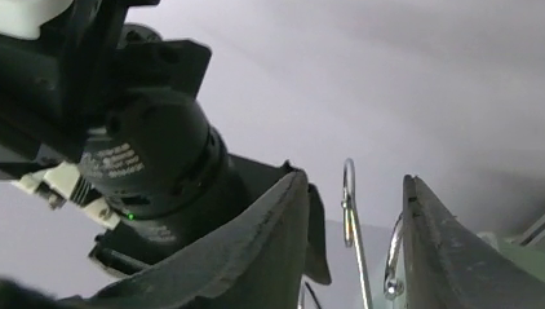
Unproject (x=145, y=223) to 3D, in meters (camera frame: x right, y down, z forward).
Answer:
(-0.056, 0.031, 0.272)

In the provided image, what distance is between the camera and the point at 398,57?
20.73 inches

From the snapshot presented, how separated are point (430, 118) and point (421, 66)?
0.273 ft

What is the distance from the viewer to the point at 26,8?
139 mm

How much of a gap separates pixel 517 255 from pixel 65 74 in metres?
0.539

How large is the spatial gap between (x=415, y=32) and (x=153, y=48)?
0.331 m

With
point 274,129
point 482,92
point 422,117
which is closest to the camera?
point 482,92

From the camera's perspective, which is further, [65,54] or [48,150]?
[48,150]

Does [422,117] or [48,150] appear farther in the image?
[422,117]

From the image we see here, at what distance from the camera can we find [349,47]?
52.4 centimetres

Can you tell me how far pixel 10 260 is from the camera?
71.8 centimetres

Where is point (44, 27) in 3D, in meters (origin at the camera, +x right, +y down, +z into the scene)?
(-0.056, -0.032, 0.150)

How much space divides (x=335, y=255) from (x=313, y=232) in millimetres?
472

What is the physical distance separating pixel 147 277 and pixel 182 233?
0.195m

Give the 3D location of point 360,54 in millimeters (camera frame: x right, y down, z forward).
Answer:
(86, -96, 529)

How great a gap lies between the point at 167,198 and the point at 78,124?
0.235ft

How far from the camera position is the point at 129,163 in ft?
0.769

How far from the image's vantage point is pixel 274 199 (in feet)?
0.404

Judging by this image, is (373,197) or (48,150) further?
(373,197)

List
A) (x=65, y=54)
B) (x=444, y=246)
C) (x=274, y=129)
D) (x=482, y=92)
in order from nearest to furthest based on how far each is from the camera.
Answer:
(x=444, y=246)
(x=65, y=54)
(x=482, y=92)
(x=274, y=129)

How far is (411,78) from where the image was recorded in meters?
0.547

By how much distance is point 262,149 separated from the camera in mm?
680

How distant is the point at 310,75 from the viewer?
1.849 ft
